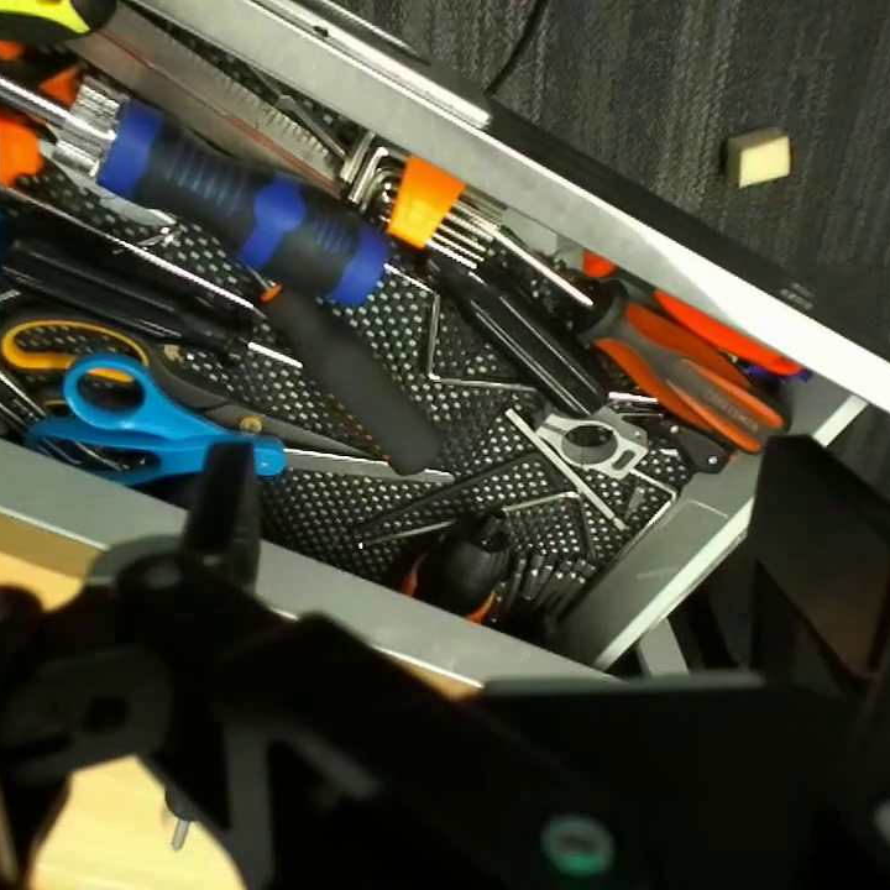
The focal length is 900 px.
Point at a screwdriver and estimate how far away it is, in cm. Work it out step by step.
Position in the image: (298, 236)
Edges: (122, 196), (165, 118)
Apparent span = √((165 - 122)² + (196 - 118)²) = 89 px
Actual span ≈ 3.2 cm
Distance = focal length · actual span / apparent span = 900 · 3.2 / 89 = 32.4 cm
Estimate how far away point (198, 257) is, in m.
0.379
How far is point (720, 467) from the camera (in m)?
0.440
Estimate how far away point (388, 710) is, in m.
0.085
